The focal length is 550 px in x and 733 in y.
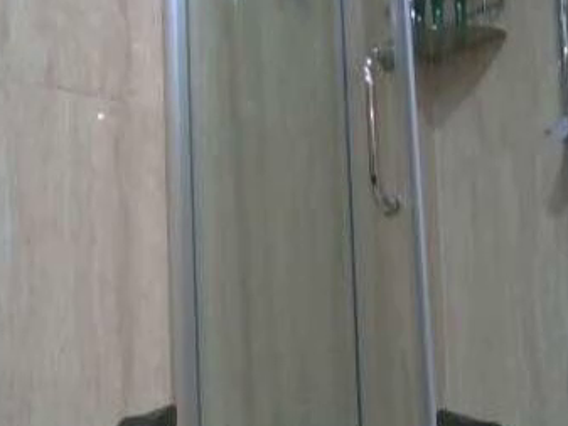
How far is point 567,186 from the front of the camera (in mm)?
1332

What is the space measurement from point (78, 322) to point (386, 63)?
551 millimetres

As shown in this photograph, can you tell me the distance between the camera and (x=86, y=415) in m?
0.848

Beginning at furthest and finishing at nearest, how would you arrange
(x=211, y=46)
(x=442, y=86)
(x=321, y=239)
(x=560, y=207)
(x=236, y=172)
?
(x=442, y=86) > (x=560, y=207) > (x=211, y=46) > (x=236, y=172) > (x=321, y=239)

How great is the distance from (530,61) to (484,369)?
0.615 metres

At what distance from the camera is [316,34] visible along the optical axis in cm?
78.0

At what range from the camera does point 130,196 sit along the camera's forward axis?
0.934 m

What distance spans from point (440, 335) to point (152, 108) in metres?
0.927

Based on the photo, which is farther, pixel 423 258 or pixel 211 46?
pixel 211 46

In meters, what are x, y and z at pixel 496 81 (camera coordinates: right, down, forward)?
(0.576, -0.265, 1.475)

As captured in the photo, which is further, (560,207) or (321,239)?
(560,207)

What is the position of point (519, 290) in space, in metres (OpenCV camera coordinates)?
(0.610, 0.150, 1.393)

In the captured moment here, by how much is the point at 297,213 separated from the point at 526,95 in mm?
900

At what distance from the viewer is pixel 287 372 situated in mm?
789

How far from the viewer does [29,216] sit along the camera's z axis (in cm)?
82.0

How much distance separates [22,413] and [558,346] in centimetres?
118.0

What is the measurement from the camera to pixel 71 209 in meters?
0.864

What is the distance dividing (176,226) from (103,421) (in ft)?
0.896

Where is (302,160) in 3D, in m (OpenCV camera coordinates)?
(0.030, -0.057, 0.794)

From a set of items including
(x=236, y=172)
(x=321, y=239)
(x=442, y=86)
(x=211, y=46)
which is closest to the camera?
(x=321, y=239)

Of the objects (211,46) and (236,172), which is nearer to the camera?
(236,172)

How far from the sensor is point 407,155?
0.688 meters

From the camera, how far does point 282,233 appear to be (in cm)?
81.6
